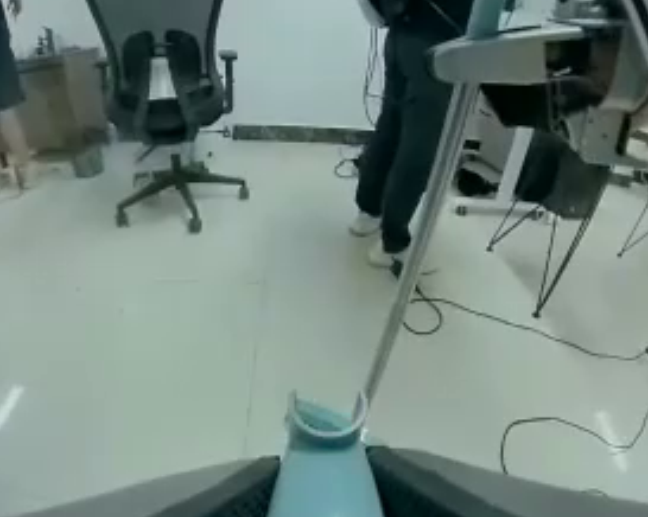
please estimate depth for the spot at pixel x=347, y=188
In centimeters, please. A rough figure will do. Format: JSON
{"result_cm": 200}
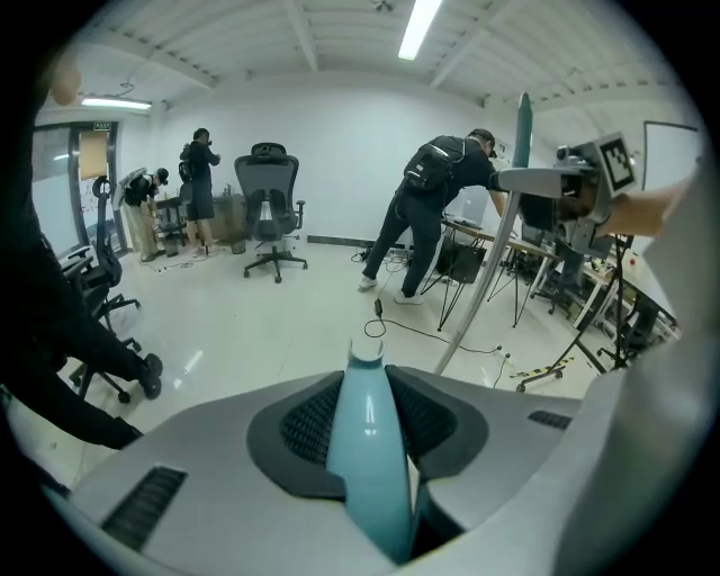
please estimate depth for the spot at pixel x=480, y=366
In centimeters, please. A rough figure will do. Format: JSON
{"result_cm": 90}
